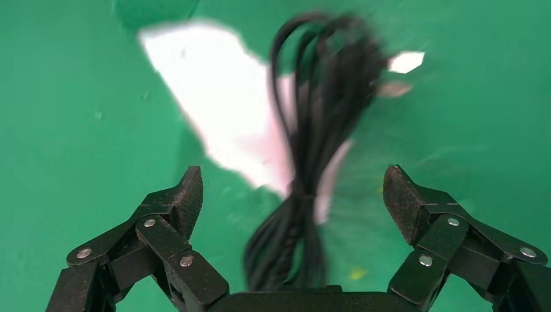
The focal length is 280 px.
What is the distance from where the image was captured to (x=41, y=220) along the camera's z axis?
0.818 ft

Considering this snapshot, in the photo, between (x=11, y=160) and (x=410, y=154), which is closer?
(x=410, y=154)

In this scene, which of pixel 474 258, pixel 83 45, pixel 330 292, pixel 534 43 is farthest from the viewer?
pixel 83 45

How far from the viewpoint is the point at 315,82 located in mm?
147

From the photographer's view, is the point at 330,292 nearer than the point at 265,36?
Yes

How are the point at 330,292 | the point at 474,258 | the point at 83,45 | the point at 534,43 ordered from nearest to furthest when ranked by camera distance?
the point at 330,292 < the point at 474,258 < the point at 534,43 < the point at 83,45

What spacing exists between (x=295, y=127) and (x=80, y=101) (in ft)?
0.547

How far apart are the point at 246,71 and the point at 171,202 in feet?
0.321

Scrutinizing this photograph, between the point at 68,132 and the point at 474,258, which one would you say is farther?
the point at 68,132

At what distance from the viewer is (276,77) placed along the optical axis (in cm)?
16.8

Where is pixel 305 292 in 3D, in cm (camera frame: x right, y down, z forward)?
(0.8, 3.5, 7.3)

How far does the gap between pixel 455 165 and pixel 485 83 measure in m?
0.048

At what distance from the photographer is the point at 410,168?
17.3 centimetres

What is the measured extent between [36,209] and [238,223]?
188 millimetres

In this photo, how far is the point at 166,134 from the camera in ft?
0.659

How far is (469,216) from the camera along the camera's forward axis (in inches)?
4.31

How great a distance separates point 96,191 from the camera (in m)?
0.228

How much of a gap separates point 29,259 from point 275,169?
26.0cm

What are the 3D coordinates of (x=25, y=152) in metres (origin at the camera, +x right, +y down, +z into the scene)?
(-0.208, -0.006, 0.232)

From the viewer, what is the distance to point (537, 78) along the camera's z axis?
0.148 metres

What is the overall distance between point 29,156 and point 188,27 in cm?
17.9

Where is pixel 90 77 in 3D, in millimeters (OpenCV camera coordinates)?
(-134, -59, 202)

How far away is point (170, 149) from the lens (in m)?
0.203
